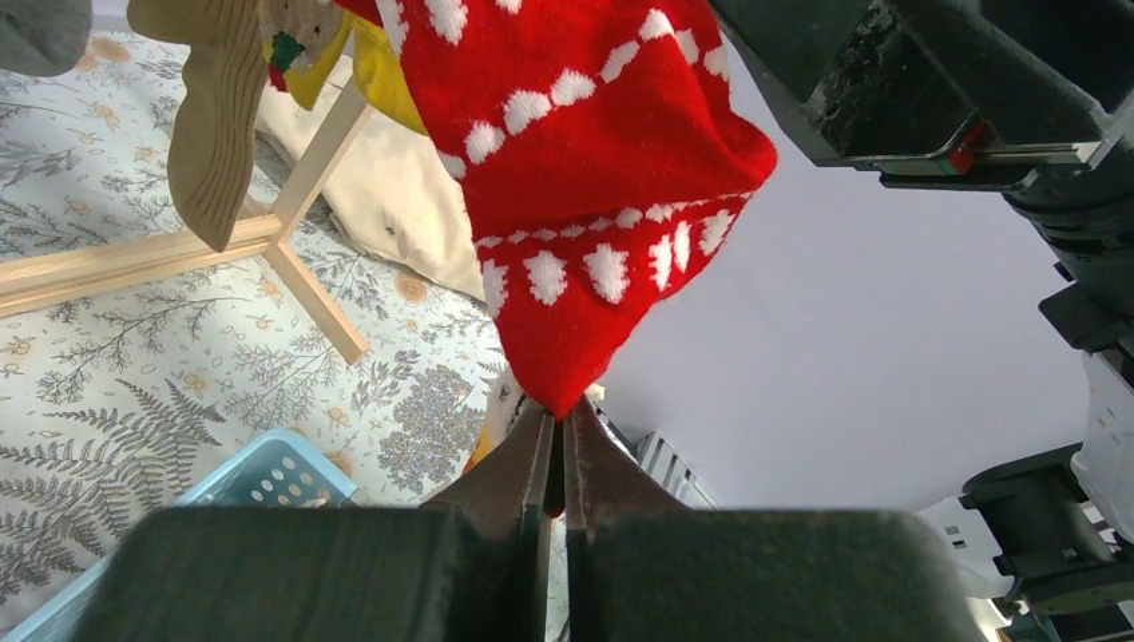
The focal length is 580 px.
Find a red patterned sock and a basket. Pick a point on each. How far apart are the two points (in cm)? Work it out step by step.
Red patterned sock: at (603, 157), depth ~ 12.3 cm
Basket: at (277, 474), depth ~ 36.5 cm
Gap in the image plane ~ 23.4 cm
Depth gap = 36.5 - 12.3 = 24.2 cm
Straight-line distance = sqrt(gap in the image plane**2 + depth gap**2) = sqrt(23.4**2 + 24.2**2) = 33.7 cm
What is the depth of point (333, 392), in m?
0.49
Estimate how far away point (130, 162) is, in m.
0.48
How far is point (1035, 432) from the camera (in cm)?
65.2
